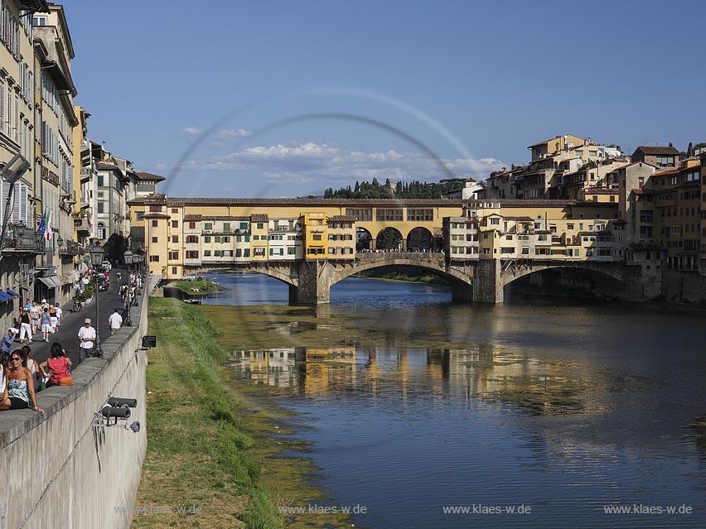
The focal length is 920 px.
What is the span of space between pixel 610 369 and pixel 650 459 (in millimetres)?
21204

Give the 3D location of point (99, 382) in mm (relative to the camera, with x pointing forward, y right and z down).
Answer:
(14992, -4166, 1944)

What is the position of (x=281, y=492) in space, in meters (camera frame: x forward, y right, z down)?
(24.11, -1.88, 6.00)

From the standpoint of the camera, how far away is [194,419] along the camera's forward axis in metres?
29.1

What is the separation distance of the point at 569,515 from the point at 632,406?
53.7 feet

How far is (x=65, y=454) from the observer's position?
37.2 feet

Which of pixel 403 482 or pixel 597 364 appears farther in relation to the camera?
pixel 597 364

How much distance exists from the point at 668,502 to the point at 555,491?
289cm

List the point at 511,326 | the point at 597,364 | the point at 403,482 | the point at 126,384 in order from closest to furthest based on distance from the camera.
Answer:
the point at 126,384 < the point at 403,482 < the point at 597,364 < the point at 511,326

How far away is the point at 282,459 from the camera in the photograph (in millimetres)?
27636

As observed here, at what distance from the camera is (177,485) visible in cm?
2201

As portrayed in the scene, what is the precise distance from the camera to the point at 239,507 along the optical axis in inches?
841

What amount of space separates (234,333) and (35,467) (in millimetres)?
56776

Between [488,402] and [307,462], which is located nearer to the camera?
[307,462]

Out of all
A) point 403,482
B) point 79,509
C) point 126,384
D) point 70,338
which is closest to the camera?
point 79,509

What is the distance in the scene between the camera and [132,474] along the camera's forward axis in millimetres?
19447

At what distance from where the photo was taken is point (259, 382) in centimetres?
4386

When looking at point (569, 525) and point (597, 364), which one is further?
point (597, 364)

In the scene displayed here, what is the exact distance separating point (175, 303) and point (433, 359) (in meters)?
26.5

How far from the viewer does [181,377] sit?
3638cm

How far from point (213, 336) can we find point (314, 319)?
743 inches

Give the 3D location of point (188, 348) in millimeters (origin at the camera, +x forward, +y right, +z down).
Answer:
(45029, -8081, 4113)

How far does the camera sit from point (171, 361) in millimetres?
39783
